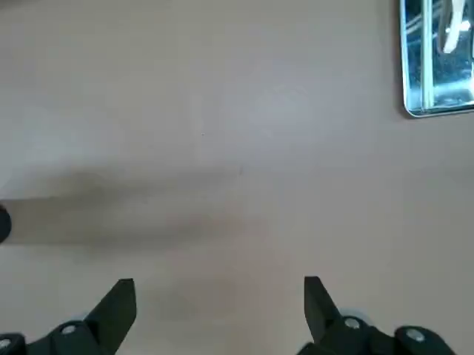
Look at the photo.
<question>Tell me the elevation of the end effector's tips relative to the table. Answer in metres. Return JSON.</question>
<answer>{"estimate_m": 0.398}</answer>
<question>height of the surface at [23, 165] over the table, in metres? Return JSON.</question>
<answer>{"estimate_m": 0.000}</answer>
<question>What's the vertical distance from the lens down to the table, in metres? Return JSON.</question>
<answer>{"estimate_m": 0.545}</answer>
